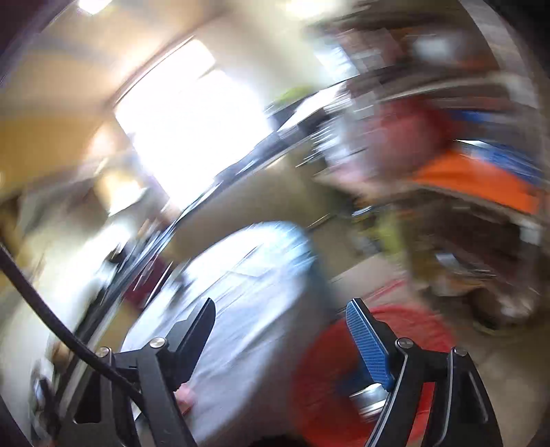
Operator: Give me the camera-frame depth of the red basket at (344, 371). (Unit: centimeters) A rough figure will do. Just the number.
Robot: 31
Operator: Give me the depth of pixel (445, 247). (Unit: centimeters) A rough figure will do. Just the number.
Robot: 39
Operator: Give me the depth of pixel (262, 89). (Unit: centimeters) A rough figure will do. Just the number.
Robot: 176
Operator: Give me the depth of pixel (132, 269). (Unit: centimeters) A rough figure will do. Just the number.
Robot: 109
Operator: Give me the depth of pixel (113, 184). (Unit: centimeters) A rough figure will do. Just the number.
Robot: 157
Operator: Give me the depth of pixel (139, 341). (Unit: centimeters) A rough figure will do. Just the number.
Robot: 58
